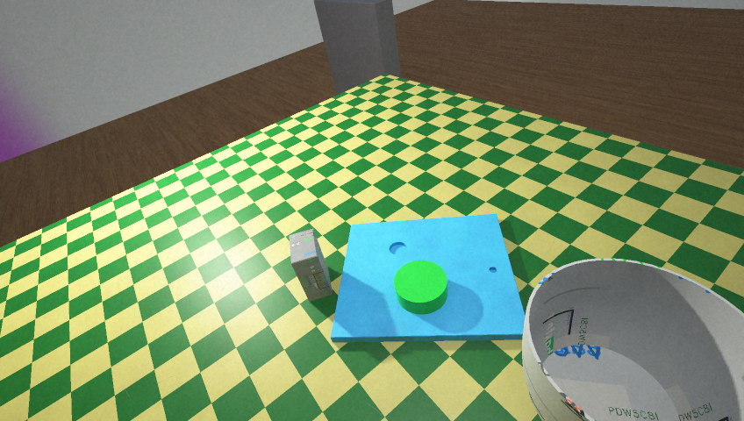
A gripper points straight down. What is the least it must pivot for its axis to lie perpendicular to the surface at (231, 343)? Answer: 0 deg
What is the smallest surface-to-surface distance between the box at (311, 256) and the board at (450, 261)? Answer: 0.9 cm
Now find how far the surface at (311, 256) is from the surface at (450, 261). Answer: 15.1 cm
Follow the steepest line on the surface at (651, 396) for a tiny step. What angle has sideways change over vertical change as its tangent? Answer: 90 deg
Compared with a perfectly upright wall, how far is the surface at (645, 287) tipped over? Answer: 2 deg
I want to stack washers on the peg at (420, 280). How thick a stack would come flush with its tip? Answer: 2.0 cm
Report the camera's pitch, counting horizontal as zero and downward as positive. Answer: 39 deg
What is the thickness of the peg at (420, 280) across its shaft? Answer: 5.3 cm
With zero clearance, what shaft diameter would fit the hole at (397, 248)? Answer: 2.1 cm
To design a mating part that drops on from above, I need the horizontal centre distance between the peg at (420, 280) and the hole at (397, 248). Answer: 6.9 cm
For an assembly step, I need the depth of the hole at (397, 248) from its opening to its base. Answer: 0.5 cm
